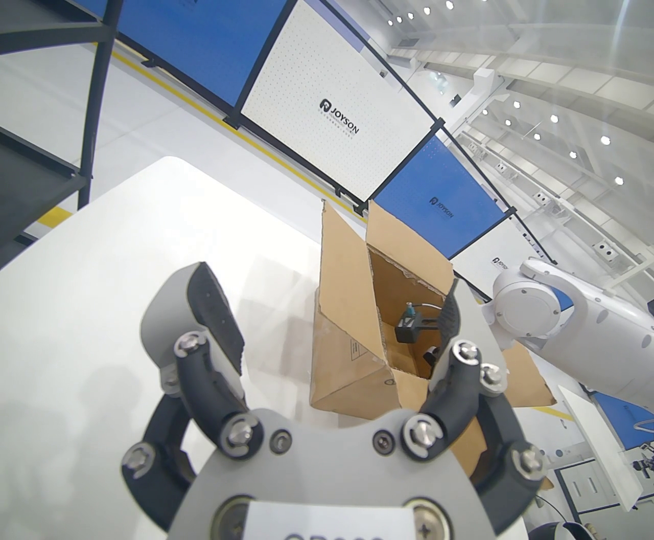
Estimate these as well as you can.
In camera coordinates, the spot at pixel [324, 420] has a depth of 0.4 meters.
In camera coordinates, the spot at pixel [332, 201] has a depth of 2.4 meters.
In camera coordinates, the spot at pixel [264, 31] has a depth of 1.7 meters.
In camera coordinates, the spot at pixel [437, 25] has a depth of 5.0 meters.
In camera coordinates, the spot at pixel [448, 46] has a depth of 5.2 meters.
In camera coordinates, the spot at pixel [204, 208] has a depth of 0.5 meters.
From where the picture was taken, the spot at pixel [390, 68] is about 1.9 meters away.
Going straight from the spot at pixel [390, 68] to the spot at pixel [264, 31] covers 1.0 meters.
